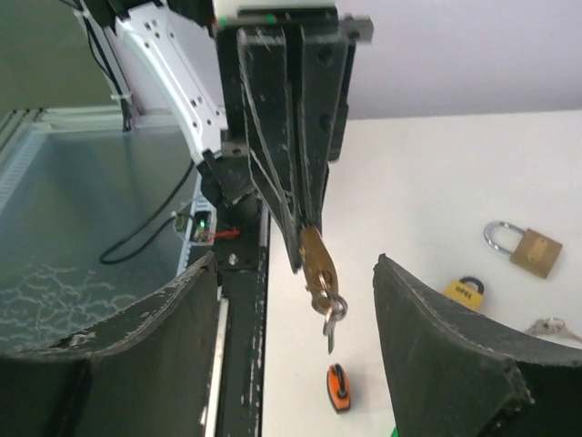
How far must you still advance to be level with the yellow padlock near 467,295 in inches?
roughly 6.2 in
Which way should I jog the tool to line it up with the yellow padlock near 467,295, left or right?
right
